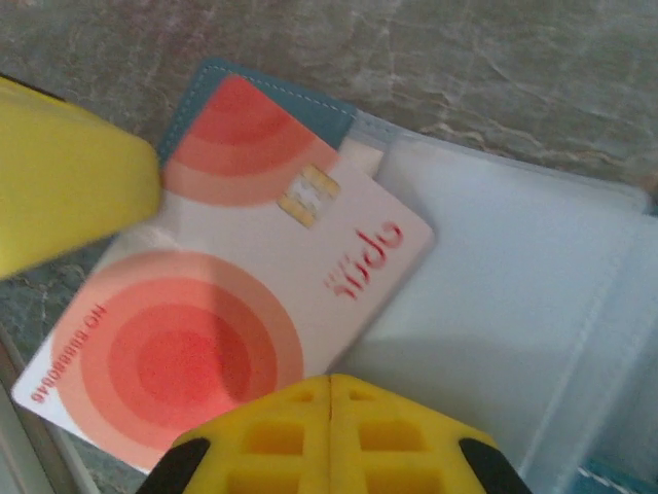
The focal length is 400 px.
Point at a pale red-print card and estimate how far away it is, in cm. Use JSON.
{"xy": [275, 247], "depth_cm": 9.5}
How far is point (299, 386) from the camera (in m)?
0.08
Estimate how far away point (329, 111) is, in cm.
11.7
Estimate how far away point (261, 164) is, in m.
0.10
